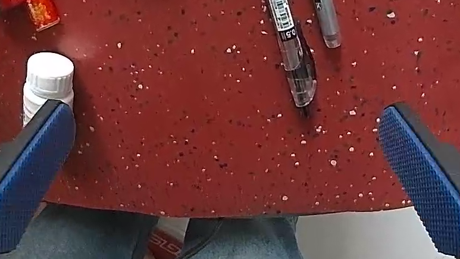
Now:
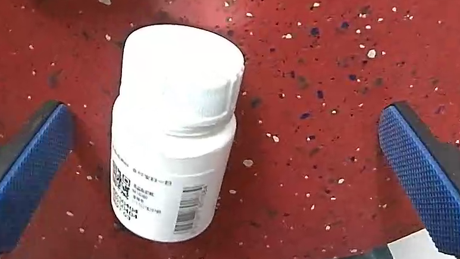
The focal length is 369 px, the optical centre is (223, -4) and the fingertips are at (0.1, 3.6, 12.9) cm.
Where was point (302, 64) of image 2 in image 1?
[107, 83]
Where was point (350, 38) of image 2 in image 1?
[128, 76]
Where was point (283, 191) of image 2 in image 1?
[110, 151]
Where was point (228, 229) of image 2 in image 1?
[87, 168]
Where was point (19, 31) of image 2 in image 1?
[1, 44]
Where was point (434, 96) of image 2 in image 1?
[186, 120]
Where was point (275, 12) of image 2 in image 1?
[94, 56]
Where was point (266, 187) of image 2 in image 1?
[102, 146]
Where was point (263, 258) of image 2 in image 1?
[109, 198]
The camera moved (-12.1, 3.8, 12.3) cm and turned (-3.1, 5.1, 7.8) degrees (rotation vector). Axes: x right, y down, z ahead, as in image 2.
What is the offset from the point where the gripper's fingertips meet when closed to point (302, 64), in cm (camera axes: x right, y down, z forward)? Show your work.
Same point in image 1: (107, 83)
Lens distortion: small
With the camera's turn undone = (107, 83) rotated by (3.1, -5.1, -7.8) degrees = (84, 82)
Parallax in x = 84 − 302 = -218 px
Pixels from centre = 84 − 223 = -139 px
Depth = (focal length × move right − pixels from centre × move ahead) ÷ parallax = (369 × (-12.1) − (-139) × 12.3) ÷ (-218) = (-4464.9 − (-1709.7)) ÷ (-218) = -2755.2 ÷ (-218) = 12.6 cm
Right of the camera = (x − centre x) × depth ÷ focal length = (302 − 223) × 12.6 ÷ 369 = 2.7 cm
Down from the camera = (y − centre y) × depth ÷ focal length = (64 − (-4)) × 12.6 ÷ 369 = 2.3 cm
Offset = (right, down, depth) − fingertips = (2.7, 2.3, 12.6) − (0.1, 3.6, 12.9) = (2.6, -1.3, -0.3) cm
Between the fingers? maybe
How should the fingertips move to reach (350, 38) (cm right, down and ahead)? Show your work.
Same point in image 1: (128, 76)
Lens distortion: small
With the camera's turn undone = (128, 76) rotated by (3.1, -5.1, -7.8) degrees = (104, 72)
Parallax in x = 104 − 350 = -246 px
Pixels from centre = 104 − 223 = -119 px
Depth = (focal length × move right − pixels from centre × move ahead) ÷ parallax = (369 × (-12.1) − (-119) × 12.3) ÷ (-246) = (-4464.9 − (-1463.7)) ÷ (-246) = -3001.2 ÷ (-246) = 12.2 cm
Right of the camera ≈ 4.4 cm
Down from the camera ≈ 1.5 cm
Offset = (right, down, depth) − fingertips = (4.4, 1.5, 12.2) − (0.1, 3.6, 12.9) = (4.3, -2.1, -0.7) cm
Between the fingers? no
